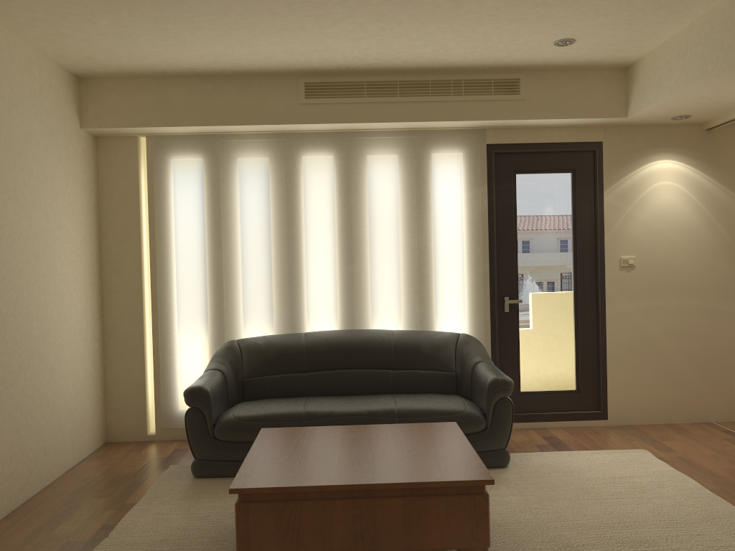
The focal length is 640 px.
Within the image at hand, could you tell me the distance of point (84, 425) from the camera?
500 cm

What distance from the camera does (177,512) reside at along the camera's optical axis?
12.5ft

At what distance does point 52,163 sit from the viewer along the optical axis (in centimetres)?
458

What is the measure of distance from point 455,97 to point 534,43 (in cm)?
81

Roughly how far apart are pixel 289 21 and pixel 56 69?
1925 millimetres

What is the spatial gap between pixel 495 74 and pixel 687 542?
11.8ft

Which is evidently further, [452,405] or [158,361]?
[158,361]

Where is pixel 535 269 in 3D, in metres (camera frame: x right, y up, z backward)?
(1.47, 0.05, -5.55)

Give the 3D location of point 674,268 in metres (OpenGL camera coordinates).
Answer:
(2.67, 0.06, -5.53)

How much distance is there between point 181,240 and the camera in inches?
212

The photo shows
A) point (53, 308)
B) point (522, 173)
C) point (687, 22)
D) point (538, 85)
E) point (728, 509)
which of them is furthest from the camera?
point (522, 173)

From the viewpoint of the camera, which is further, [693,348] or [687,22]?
[693,348]

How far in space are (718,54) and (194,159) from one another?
12.9ft

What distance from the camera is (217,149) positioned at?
5387 mm

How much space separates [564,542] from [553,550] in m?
0.12

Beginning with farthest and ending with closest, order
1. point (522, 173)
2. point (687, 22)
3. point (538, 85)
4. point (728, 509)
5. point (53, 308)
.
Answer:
point (522, 173) > point (538, 85) > point (53, 308) > point (687, 22) > point (728, 509)

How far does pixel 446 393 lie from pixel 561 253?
164 cm

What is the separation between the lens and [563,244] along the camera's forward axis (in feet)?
18.2

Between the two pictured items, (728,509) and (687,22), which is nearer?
(728,509)

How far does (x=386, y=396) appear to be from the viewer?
15.6 ft

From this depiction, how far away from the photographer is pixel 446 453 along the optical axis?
3274 mm

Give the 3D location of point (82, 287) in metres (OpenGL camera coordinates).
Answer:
(-2.25, -0.09, -5.04)

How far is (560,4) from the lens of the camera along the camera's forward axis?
3.84 meters
